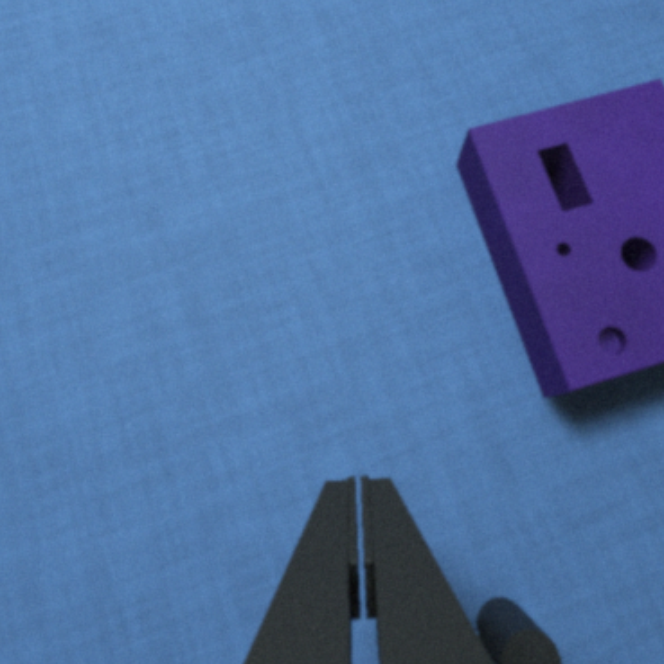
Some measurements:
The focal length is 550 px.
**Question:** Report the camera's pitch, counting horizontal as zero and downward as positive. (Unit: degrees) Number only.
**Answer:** 78

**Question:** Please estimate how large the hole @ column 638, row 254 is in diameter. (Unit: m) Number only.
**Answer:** 0.012

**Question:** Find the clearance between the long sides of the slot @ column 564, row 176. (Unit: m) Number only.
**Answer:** 0.011

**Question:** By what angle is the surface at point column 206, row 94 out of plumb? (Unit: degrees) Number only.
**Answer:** 90

